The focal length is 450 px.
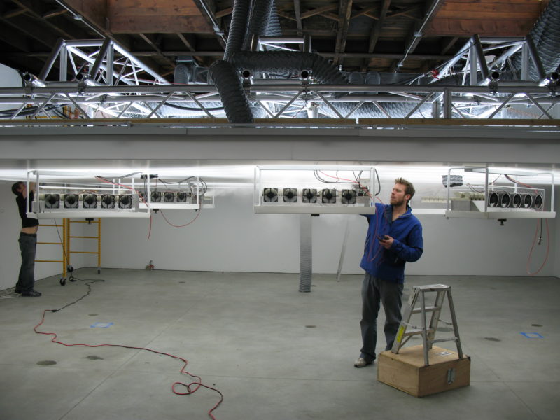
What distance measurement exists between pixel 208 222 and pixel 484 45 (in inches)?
253

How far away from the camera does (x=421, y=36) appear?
5551 millimetres

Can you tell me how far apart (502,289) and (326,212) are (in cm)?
590

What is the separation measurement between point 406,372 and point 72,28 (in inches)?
244

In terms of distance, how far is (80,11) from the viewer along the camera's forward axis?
4.66 m

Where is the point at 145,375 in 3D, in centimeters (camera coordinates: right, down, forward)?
(-117, 143, 386)

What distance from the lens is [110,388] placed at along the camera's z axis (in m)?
3.59

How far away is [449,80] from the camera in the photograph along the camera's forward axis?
6352 mm

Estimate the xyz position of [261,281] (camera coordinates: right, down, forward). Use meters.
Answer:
(-0.37, 1.43, 8.93)

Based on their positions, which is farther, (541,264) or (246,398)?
(541,264)

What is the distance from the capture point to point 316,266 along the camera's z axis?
9.91 metres

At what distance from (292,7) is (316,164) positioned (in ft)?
9.23

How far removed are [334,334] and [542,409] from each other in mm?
2294

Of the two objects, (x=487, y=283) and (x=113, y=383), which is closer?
(x=113, y=383)

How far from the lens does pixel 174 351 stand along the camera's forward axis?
4504 mm

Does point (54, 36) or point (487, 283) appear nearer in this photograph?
point (54, 36)

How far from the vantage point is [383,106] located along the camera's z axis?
6461 millimetres

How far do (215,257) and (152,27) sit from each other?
19.1 ft

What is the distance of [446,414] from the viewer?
3148mm

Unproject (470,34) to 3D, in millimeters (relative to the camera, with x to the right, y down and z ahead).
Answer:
(2233, -2061, 5230)

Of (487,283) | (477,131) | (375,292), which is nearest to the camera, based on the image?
(477,131)

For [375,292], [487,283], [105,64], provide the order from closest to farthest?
[375,292], [105,64], [487,283]

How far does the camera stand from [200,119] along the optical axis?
353 cm
